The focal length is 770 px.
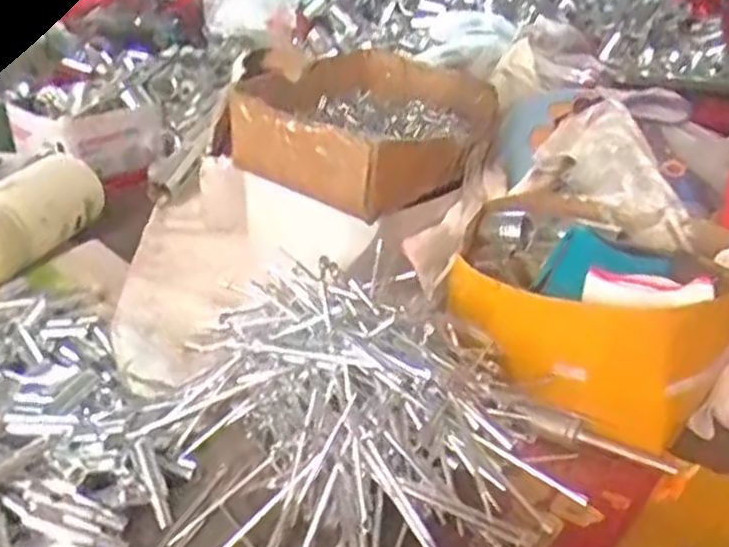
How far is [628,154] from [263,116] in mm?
261

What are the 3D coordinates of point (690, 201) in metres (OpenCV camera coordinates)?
(0.280, -0.062, 0.644)

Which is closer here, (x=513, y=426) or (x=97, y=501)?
(x=97, y=501)

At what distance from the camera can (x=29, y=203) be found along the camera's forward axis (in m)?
0.628

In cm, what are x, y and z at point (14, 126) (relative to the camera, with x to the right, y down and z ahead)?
(-35.7, -15.1, 80.6)

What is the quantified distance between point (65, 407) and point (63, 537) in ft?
0.317

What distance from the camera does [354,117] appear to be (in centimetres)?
67.0

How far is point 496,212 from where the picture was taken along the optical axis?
53.3cm

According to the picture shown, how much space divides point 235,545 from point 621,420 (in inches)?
8.98

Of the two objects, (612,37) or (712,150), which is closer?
(712,150)

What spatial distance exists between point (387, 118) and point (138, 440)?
1.162 ft

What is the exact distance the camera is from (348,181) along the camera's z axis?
20.80 inches

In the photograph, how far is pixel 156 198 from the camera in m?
0.746

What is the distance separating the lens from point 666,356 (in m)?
0.415

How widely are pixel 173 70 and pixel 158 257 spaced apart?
0.994 feet

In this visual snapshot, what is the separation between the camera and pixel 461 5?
0.916m

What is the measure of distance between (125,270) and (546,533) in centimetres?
40.8

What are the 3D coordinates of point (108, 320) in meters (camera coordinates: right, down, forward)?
(-0.191, 0.035, 0.587)

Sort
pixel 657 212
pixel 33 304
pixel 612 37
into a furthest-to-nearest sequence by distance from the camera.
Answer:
pixel 612 37 > pixel 33 304 > pixel 657 212

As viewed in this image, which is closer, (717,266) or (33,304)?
(717,266)

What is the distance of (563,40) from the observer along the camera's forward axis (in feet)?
2.628

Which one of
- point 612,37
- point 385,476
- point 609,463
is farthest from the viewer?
point 612,37

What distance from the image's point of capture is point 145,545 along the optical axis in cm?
39.6
